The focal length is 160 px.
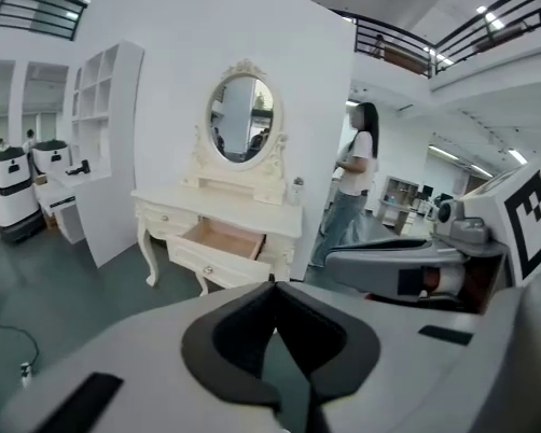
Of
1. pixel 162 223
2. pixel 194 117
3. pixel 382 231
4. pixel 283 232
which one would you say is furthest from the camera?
pixel 382 231

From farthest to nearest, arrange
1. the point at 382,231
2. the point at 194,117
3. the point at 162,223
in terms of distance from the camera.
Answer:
the point at 382,231 → the point at 194,117 → the point at 162,223

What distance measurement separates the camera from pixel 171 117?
973mm

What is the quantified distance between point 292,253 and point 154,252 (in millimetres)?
1392

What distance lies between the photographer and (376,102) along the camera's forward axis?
2665 millimetres

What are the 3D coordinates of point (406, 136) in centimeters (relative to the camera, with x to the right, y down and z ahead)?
(312.7, -179.6, 281.0)

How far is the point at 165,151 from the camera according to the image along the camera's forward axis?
1075 mm

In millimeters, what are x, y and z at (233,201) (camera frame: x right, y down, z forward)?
(-204, -79, 878)

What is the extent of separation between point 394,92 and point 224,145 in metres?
2.751

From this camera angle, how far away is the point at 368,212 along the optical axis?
3.570m

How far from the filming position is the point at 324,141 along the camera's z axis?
2.901ft

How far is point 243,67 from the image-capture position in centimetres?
74.4

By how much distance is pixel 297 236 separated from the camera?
0.650 m

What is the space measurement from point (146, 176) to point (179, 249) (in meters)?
1.111

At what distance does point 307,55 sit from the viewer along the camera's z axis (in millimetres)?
697

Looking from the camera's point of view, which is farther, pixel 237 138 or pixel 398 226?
pixel 398 226

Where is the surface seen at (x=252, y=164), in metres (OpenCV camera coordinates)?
(-0.111, -0.324, 0.972)

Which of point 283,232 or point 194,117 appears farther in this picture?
point 194,117

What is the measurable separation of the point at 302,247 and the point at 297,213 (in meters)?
0.390

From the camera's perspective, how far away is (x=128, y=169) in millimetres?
1154

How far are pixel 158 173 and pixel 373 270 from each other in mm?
1496

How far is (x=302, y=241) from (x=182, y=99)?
1.337m

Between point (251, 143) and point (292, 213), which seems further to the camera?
point (251, 143)
